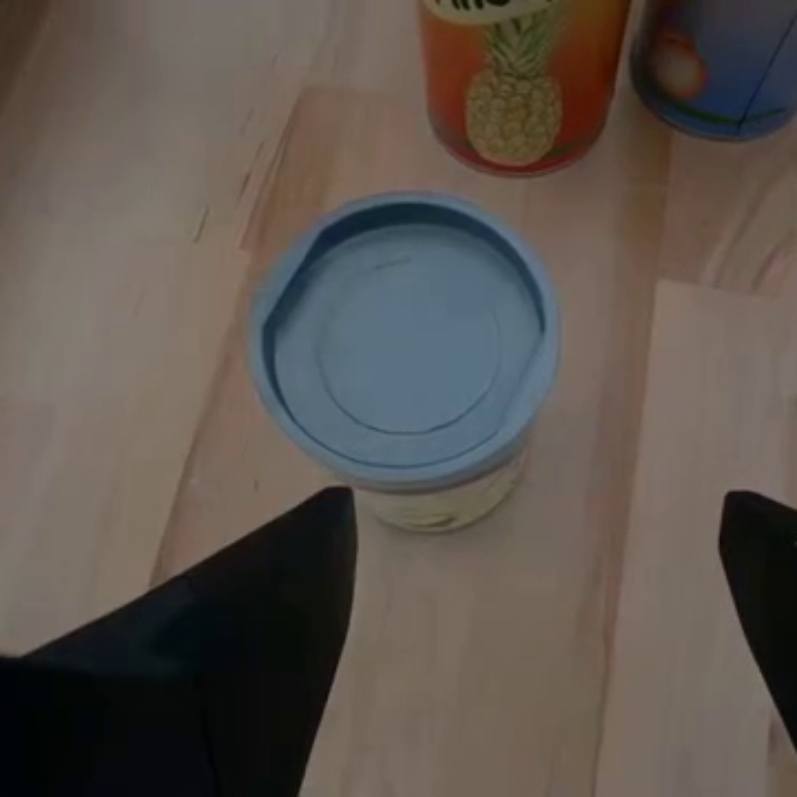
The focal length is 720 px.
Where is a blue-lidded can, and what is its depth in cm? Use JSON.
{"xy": [406, 333], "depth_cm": 15.9}
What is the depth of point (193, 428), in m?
0.230
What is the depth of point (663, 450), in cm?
22.8
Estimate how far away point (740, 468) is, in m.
0.226
